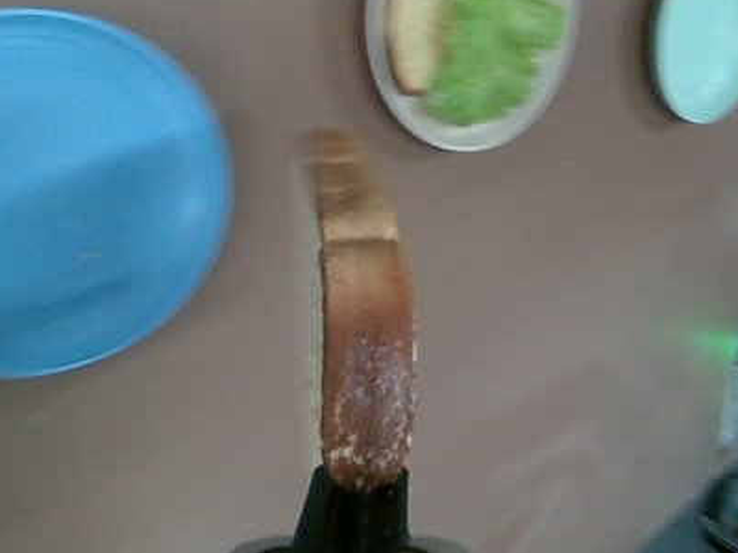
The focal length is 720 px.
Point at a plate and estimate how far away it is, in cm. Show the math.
Pixel: (21, 185)
Opposite edges: (18, 10), (18, 376)
Size in the image = 376 - 10 = 366 px
True size ≈ 19.8 cm
Depth = focal length * true size / size in the image = 720 * 19.8 / 366 = 39.0 cm
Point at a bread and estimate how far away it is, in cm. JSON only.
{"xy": [417, 4], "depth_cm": 50.0}
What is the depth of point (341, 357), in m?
0.138
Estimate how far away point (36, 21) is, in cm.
36.0
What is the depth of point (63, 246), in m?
0.412
